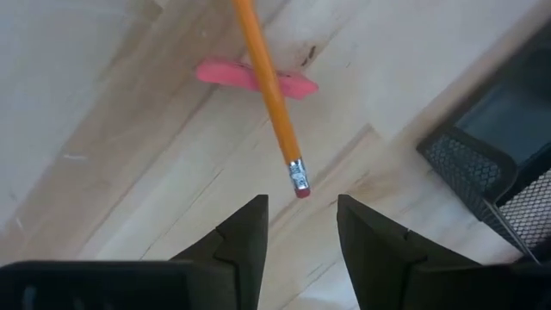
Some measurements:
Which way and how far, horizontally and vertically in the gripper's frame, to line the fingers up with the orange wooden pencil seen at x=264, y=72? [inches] left 0.6 inches, then up 1.9 inches
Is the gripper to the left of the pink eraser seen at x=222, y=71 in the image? no
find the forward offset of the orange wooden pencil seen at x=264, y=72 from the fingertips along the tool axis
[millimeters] about 8 millimeters
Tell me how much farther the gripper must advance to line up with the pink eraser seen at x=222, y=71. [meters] about 0.016 meters
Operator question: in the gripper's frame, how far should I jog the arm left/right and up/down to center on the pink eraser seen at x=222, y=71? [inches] left 1.2 inches, then up 1.9 inches
